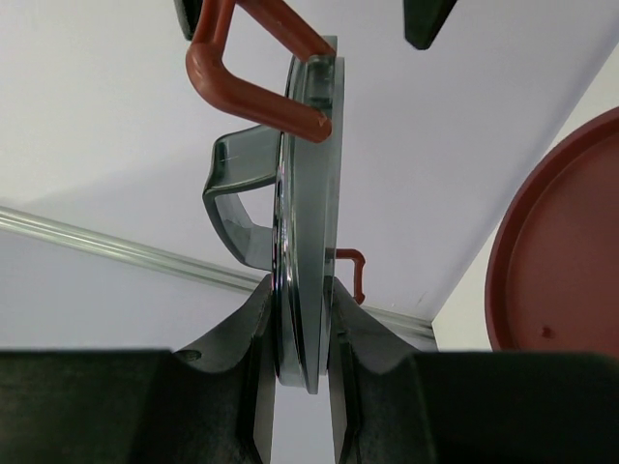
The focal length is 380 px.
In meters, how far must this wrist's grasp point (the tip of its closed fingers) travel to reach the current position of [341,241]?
0.574

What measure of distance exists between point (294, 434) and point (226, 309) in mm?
259

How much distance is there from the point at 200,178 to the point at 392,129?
13.25 inches

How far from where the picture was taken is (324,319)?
110 mm

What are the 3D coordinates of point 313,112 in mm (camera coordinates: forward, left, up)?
(90, -1, 30)

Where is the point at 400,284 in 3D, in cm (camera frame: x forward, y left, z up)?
(76.8, -18.3, -10.0)

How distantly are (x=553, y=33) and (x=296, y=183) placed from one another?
59.5cm

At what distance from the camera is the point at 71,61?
56.8 cm

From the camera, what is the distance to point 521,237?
0.230 metres

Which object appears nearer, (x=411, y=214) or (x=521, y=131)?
(x=521, y=131)

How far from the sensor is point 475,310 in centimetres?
65.5

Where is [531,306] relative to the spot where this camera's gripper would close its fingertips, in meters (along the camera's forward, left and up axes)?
(0.055, -0.122, -0.020)

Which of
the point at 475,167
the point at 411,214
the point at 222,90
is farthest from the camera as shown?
the point at 411,214

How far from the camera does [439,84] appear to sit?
55.7 cm

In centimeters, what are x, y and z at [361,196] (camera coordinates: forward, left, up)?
(66.6, -8.8, 6.8)

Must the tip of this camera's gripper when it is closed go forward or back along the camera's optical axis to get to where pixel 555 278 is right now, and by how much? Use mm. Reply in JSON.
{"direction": "forward", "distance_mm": 44}

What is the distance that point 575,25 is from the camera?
1.657ft

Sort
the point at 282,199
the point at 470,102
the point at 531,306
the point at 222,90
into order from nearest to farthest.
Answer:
the point at 222,90 → the point at 282,199 → the point at 531,306 → the point at 470,102

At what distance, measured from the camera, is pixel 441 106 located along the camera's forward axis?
1.885 ft

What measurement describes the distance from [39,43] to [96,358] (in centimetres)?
71.6

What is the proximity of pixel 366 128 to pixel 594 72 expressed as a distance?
330mm

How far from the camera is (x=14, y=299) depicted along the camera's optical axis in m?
0.629

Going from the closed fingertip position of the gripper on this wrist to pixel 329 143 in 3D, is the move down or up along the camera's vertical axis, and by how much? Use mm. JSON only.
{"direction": "up", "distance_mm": 43}

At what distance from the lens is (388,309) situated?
2.653 feet

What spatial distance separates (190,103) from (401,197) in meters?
0.384

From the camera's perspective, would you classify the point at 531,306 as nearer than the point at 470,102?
Yes

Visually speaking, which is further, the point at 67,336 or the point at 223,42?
the point at 67,336
